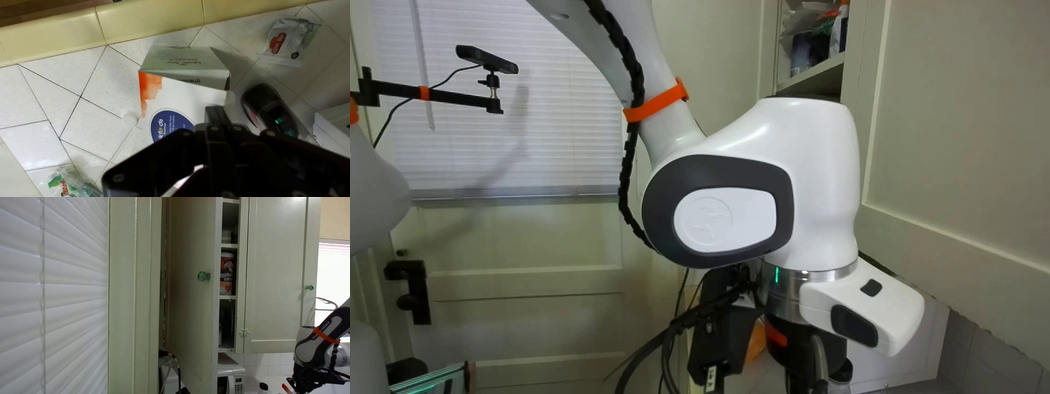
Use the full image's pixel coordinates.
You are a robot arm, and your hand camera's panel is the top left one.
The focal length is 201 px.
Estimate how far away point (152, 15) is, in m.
0.296
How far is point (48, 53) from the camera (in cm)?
31.7
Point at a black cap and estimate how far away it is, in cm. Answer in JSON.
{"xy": [268, 106], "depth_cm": 28.6}
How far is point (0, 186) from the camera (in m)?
0.446
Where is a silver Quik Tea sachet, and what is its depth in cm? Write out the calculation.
Location: (287, 43)
Opposite edges: (282, 65), (298, 18)
Size in the image = √((298 − 282)² + (65 − 18)²) = 50 px
True size ≈ 7.7 cm
Depth = focal length × true size / size in the image = 201 × 7.7 / 50 = 31.0 cm
